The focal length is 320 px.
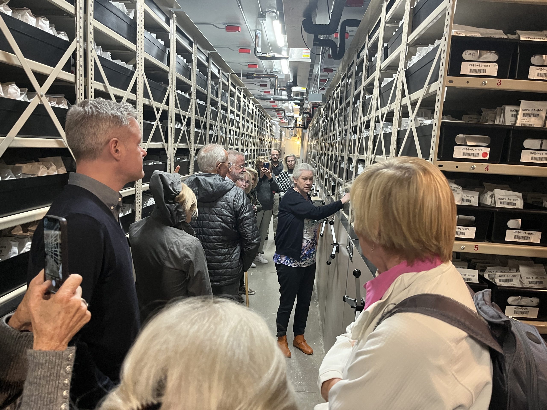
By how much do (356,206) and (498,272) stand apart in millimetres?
1161

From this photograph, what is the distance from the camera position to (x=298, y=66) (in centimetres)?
657

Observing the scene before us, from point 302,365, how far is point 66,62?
10.6 feet

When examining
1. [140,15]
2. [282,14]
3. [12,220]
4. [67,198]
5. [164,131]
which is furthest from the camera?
[282,14]

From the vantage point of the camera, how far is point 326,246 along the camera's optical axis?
4.25 meters

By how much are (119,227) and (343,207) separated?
272 centimetres

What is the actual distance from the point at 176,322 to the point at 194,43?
4.39 metres

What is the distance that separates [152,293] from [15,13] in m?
1.65

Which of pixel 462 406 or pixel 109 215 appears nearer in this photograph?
pixel 462 406

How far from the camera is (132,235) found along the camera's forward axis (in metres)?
2.02

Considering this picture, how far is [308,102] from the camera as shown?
8.59 metres

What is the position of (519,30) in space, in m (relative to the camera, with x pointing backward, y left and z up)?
(-1.68, -1.29, 0.92)

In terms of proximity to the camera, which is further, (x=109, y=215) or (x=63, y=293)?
(x=109, y=215)

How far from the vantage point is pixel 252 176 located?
16.6 ft

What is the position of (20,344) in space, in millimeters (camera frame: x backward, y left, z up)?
(-1011, 796, -439)

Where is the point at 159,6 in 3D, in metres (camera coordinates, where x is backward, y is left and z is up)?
(-3.15, 1.12, 1.95)

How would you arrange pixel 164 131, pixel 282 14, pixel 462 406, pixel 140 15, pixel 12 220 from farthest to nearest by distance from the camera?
pixel 282 14, pixel 164 131, pixel 140 15, pixel 12 220, pixel 462 406

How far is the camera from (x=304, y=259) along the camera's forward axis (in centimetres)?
330

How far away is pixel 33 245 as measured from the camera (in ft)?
3.98

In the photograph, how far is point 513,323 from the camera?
862mm

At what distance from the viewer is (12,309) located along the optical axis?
1616 millimetres

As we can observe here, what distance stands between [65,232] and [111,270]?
0.56 m

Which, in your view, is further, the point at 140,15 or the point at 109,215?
the point at 140,15
